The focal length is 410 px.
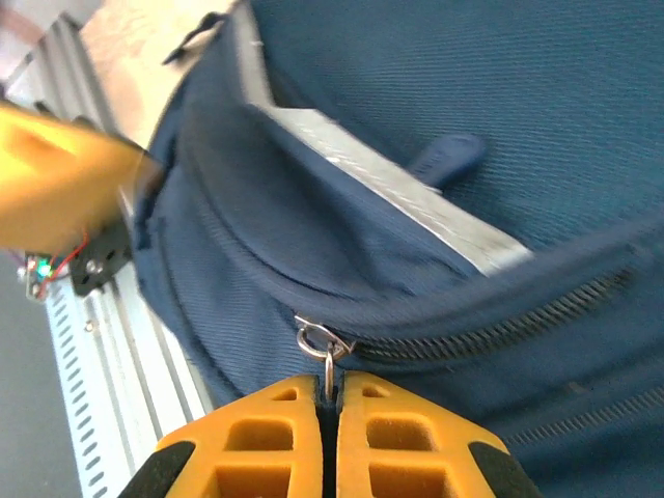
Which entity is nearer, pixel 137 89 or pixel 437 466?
pixel 437 466

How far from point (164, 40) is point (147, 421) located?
36.1 cm

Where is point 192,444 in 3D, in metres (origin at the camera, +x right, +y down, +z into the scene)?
(-0.022, 0.031, 0.062)

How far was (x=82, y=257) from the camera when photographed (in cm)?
36.3

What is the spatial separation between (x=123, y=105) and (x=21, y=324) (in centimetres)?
24.3

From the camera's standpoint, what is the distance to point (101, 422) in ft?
1.03

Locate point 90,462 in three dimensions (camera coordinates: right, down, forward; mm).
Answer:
(-187, 165, 309)

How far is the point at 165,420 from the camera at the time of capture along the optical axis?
28.5 centimetres

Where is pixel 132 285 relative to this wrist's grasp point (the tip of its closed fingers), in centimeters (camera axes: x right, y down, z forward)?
(-17.0, -0.4, 24.5)

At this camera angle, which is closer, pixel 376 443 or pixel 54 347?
pixel 376 443

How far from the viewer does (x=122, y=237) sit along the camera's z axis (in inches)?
13.83

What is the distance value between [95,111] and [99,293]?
21.0 cm

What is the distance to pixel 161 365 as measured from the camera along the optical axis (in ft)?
0.98

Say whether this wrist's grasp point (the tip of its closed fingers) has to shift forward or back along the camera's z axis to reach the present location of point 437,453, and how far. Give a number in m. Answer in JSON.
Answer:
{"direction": "back", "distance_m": 0.034}

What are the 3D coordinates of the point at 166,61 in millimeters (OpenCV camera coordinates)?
(-165, -184, 397)

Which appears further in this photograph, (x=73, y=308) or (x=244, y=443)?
(x=73, y=308)

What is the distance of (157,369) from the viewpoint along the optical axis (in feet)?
0.99

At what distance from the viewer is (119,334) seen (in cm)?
32.9

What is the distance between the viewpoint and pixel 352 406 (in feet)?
0.24

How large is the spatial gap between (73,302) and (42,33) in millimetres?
416

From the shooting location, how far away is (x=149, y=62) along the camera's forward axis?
0.41m

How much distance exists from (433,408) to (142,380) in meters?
0.29

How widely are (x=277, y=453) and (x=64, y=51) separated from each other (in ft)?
2.03

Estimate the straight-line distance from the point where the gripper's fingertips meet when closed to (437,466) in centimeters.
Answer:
3.8

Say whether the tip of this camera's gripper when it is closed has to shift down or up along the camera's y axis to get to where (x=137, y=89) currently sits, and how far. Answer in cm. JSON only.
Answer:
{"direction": "up", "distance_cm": 19.8}
